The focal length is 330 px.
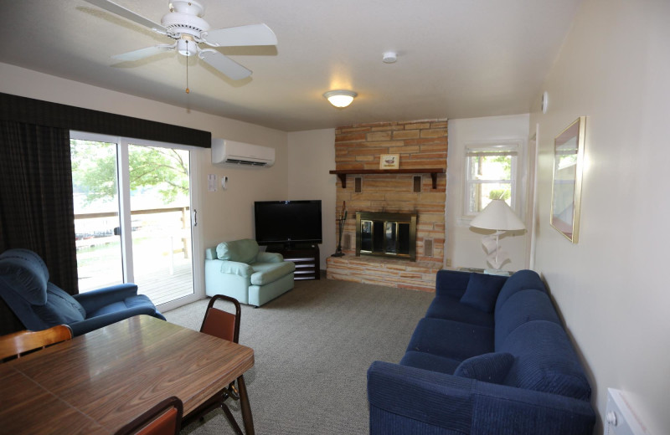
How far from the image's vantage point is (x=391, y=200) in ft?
17.8

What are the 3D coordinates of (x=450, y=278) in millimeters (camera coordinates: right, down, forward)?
(1116, 589, 3236)

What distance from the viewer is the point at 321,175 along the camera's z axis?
19.7 feet

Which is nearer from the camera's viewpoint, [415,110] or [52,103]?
[52,103]

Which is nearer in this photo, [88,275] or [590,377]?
[590,377]

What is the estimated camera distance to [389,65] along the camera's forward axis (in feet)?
8.90

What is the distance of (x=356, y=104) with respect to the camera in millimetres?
4059

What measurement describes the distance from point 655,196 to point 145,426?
5.24 ft

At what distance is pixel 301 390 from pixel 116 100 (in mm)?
3337

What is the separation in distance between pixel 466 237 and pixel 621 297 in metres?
4.07

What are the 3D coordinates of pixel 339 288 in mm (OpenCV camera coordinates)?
(69, 1064, 5020)

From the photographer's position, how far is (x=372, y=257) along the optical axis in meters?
5.53

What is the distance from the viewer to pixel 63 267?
3014mm

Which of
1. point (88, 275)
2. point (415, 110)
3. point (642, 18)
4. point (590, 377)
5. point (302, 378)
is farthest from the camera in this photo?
point (415, 110)

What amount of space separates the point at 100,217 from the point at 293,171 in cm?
335

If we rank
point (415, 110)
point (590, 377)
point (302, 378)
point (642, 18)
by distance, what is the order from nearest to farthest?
point (642, 18) < point (590, 377) < point (302, 378) < point (415, 110)

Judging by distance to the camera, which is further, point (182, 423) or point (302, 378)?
point (302, 378)

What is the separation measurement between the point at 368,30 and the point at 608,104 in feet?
4.53

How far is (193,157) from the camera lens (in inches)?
173

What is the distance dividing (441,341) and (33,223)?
3411mm

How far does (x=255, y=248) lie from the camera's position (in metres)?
4.96

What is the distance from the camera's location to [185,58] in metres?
2.53

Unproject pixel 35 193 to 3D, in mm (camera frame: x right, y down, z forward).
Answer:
(-2530, -202, 2820)
